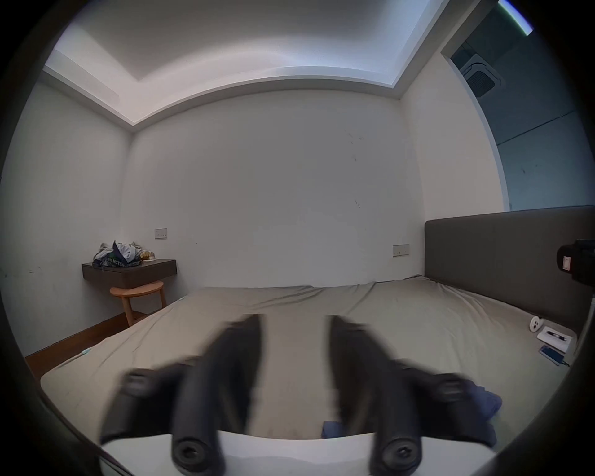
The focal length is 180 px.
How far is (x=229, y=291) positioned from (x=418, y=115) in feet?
7.520

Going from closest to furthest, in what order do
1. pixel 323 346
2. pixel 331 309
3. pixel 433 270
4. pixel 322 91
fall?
pixel 323 346, pixel 331 309, pixel 433 270, pixel 322 91

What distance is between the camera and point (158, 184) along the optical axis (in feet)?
4.421

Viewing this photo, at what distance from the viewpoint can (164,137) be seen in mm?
1336

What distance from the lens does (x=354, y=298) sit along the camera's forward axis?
3.481 feet

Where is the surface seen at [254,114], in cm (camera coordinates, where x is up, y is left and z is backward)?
(114.9, 39.8, -133.6)

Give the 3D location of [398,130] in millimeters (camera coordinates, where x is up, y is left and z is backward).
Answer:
(1063, -990, -1333)

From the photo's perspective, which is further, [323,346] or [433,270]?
[433,270]

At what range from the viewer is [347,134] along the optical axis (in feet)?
4.397

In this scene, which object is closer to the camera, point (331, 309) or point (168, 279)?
point (331, 309)

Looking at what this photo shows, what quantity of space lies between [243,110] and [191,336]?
1797 mm

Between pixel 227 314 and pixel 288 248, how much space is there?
0.675 metres

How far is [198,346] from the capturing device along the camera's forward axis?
0.538m

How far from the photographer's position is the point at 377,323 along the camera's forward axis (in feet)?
2.310

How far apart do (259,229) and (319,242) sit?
475mm

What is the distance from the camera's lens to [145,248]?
4.478ft

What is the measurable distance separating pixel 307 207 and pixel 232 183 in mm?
646

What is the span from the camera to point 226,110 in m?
1.334

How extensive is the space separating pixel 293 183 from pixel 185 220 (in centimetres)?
100.3

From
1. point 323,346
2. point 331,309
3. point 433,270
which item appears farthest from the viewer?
point 433,270

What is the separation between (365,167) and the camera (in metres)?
1.344

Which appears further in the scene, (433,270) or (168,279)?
(168,279)

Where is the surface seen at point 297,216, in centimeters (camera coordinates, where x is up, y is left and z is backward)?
(17.2, 0.6, -135.2)
